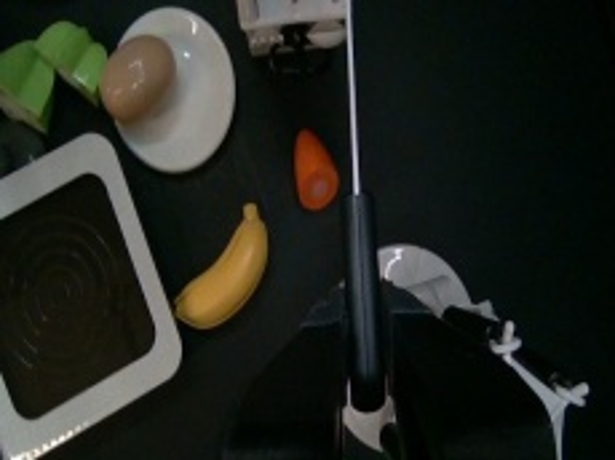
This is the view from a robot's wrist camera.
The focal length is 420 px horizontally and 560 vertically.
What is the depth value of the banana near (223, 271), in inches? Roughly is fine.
13
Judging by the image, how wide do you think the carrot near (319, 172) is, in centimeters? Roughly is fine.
3
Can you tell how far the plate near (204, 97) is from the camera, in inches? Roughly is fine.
13
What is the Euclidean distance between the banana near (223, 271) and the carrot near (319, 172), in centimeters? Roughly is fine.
9
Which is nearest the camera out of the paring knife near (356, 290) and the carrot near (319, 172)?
paring knife
